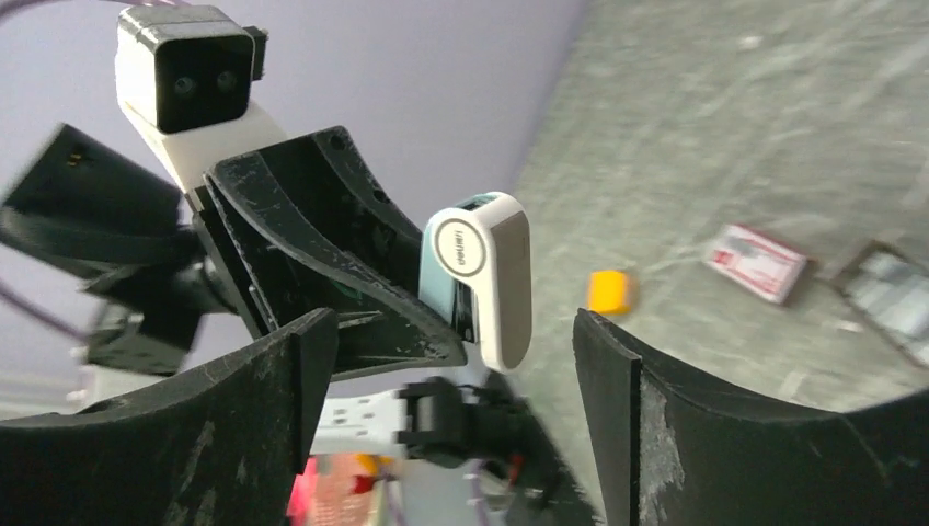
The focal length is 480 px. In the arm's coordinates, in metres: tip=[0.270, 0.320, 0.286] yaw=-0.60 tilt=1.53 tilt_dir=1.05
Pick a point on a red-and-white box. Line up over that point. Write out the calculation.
Red-and-white box: pixel (746, 256)
Where the gripper would land: (909, 434)
Gap right in the picture ≈ -0.037 m
Gap up in the picture ≈ 0.134 m
Picture right, in the arm's axes = (cos(yaw), sin(yaw)) = (cos(-0.60), sin(-0.60)) = (0.825, -0.565)
Picture up, in the arm's axes = (-sin(yaw), cos(yaw)) = (0.565, 0.825)
Move = gap right × picture right + gap up × picture up = -0.037 × (0.825, -0.565) + 0.134 × (0.565, 0.825) = (0.045, 0.131) m
New position = tip + move = (0.270, 0.320) + (0.045, 0.131) = (0.315, 0.451) m
Distance to move = √(0.045² + 0.131²) = 0.139 m
Lined up already (within 0.02 m)? 0.139 ≥ 0.02, so no
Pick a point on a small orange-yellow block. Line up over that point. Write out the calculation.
Small orange-yellow block: pixel (610, 287)
Where the gripper would land: (909, 434)
Gap right in the picture ≈ -0.170 m
Gap up in the picture ≈ 0.177 m
Picture right, in the arm's axes = (cos(yaw), sin(yaw)) = (cos(-0.60), sin(-0.60)) = (0.825, -0.565)
Picture up, in the arm's axes = (-sin(yaw), cos(yaw)) = (0.565, 0.825)
Move = gap right × picture right + gap up × picture up = -0.170 × (0.825, -0.565) + 0.177 × (0.565, 0.825) = (-0.040, 0.242) m
New position = tip + move = (0.270, 0.320) + (-0.040, 0.242) = (0.230, 0.562) m
Distance to move = √((-0.040)² + 0.242²) = 0.245 m
Lined up already (within 0.02 m)? 0.245 ≥ 0.02, so no
